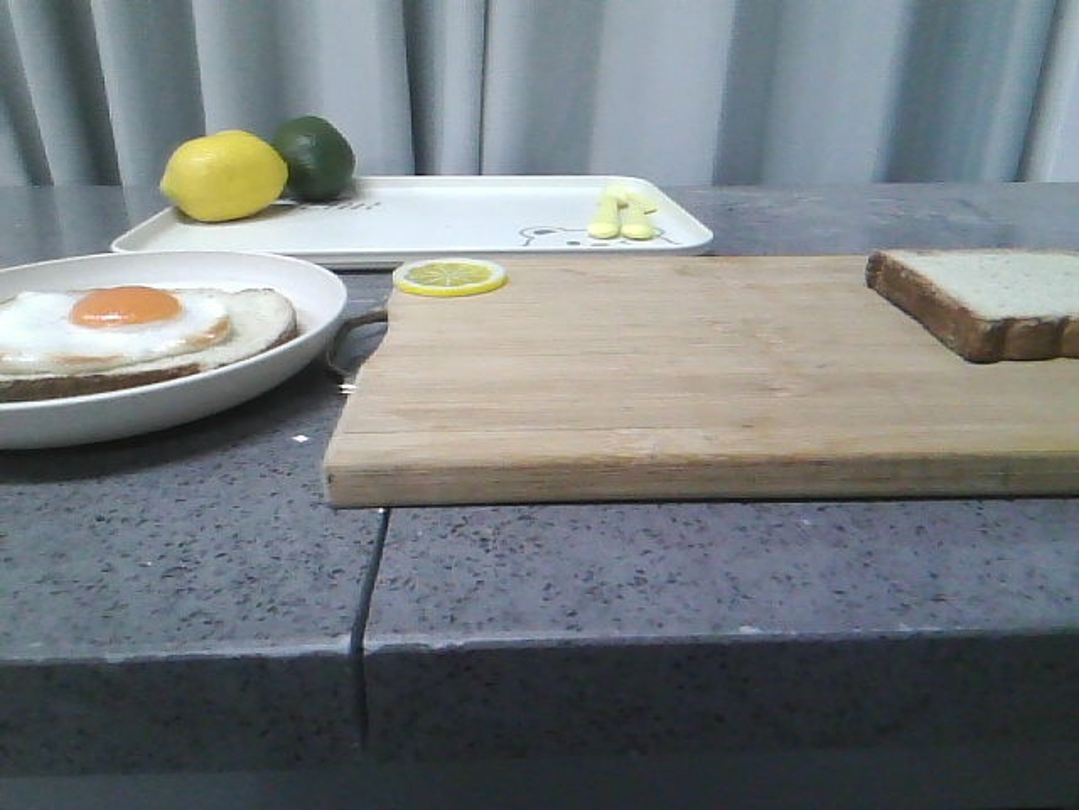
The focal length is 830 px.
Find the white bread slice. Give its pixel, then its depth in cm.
(980, 321), 32.0 cm
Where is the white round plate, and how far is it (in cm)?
(317, 301), 39.4 cm
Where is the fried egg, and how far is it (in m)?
(61, 329), 0.333 m
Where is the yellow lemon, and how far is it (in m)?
(218, 176), 0.589 m
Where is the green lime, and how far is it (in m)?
(321, 162), 0.656 m
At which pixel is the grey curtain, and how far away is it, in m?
(715, 93), 0.785 m
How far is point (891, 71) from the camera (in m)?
0.785
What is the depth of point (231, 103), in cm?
75.6
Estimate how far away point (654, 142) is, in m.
0.817
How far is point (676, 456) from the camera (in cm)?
25.6
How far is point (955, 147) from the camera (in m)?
0.839
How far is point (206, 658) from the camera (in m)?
0.202
